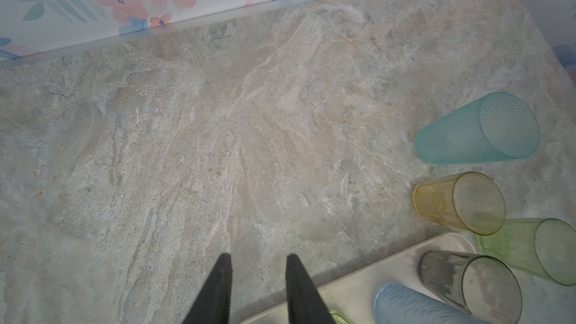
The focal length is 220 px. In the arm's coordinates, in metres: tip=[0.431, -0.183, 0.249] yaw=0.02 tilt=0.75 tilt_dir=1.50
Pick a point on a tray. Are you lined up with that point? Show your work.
Tray: pixel (348, 293)
Spot straight below the gripper: (248, 222)
Error right in the picture ≈ 0.143 m
Error up in the picture ≈ -0.092 m
Picture right, in the arm's axes = (cos(yaw), sin(yaw)) = (cos(0.02), sin(0.02)) = (1.000, 0.020)
Picture up, in the arm's axes = (-sin(yaw), cos(yaw)) = (-0.020, 1.000)
Move = error right × picture right + error up × picture up = 0.143 × (1.000, 0.020) + (-0.092) × (-0.020, 1.000) = (0.145, -0.089) m
Goal = tip + move = (0.431, -0.183) + (0.145, -0.089) = (0.576, -0.272) m
Length of the move = √(0.145² + (-0.089)²) = 0.170 m
Lined up (within 0.02 m)? 0.170 ≥ 0.02, so no
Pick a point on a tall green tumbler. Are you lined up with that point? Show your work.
Tall green tumbler: pixel (489, 131)
Spot straight below the gripper: (248, 222)
Error right in the picture ≈ 0.290 m
Error up in the picture ≈ 0.101 m
Picture right, in the arm's axes = (cos(yaw), sin(yaw)) = (cos(0.02), sin(0.02)) = (1.000, 0.020)
Picture up, in the arm's axes = (-sin(yaw), cos(yaw)) = (-0.020, 1.000)
Move = error right × picture right + error up × picture up = 0.290 × (1.000, 0.020) + 0.101 × (-0.020, 1.000) = (0.288, 0.107) m
Goal = tip + move = (0.431, -0.183) + (0.288, 0.107) = (0.719, -0.076) m
Length of the move = √(0.288² + 0.107²) = 0.307 m
Lined up (within 0.02 m)? 0.307 ≥ 0.02, so no
